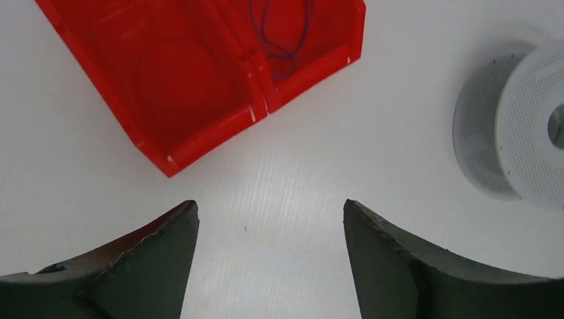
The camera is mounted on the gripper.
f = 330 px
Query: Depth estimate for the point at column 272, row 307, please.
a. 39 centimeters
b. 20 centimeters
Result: a. 39 centimeters
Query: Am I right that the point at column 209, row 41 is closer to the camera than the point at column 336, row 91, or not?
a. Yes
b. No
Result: a. Yes
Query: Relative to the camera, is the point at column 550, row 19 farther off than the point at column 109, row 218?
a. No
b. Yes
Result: b. Yes
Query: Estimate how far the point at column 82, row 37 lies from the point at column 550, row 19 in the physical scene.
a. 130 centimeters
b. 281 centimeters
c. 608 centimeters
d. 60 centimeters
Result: d. 60 centimeters
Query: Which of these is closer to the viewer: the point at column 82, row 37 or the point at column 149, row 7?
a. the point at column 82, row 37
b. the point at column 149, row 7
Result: a. the point at column 82, row 37
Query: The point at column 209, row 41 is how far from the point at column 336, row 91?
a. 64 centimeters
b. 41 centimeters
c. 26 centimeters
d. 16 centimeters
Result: d. 16 centimeters
